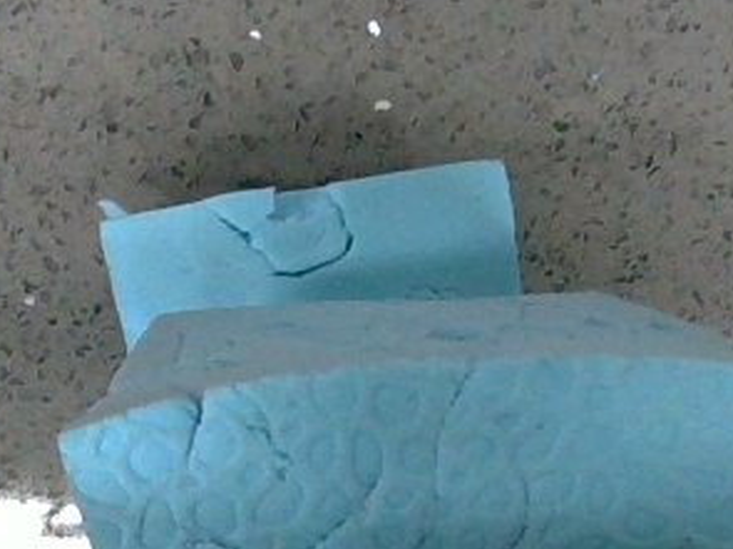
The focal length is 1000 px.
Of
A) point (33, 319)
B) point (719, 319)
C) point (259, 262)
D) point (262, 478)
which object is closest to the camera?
point (262, 478)

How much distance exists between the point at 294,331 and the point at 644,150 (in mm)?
152

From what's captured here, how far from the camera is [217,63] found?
204mm

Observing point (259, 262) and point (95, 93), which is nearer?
point (259, 262)

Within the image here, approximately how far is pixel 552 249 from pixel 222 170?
7.2cm

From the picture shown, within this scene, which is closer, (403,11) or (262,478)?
(262,478)

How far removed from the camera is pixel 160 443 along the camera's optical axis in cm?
7.0

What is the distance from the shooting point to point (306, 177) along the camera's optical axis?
0.207 metres

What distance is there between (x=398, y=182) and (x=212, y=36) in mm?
70

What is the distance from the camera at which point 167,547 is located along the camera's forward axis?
2.78 inches

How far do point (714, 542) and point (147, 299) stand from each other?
0.308 ft

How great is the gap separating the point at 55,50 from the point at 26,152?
0.81 inches

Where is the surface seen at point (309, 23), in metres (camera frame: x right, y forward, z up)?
(-0.012, 0.208, 0.050)

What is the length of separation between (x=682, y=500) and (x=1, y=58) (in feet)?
0.547

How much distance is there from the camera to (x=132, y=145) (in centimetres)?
20.1

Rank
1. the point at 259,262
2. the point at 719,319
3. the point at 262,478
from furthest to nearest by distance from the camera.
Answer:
the point at 719,319
the point at 259,262
the point at 262,478

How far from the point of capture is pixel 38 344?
0.645 ft

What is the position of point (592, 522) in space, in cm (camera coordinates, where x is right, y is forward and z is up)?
(1.7, 7.2, -1.8)

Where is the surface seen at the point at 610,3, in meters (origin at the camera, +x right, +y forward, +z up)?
(0.051, 0.220, 0.056)

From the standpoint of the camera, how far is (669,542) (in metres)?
0.073

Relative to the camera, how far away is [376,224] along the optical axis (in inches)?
6.00

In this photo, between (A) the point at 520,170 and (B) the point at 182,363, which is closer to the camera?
(B) the point at 182,363

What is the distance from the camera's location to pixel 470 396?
71mm
